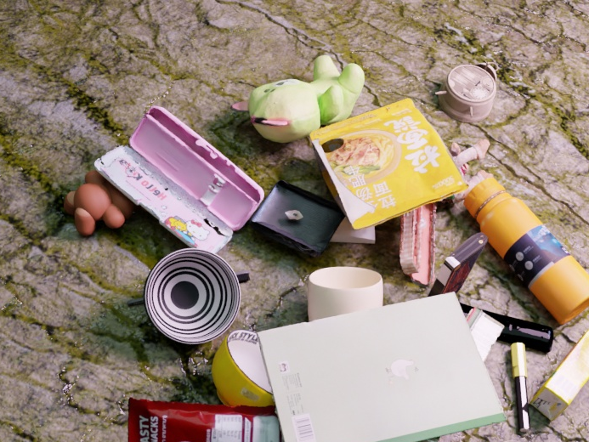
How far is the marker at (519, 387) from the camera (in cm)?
104.7
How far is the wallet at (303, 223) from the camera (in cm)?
109.0
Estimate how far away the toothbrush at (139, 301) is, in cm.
104.5
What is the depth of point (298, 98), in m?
1.122
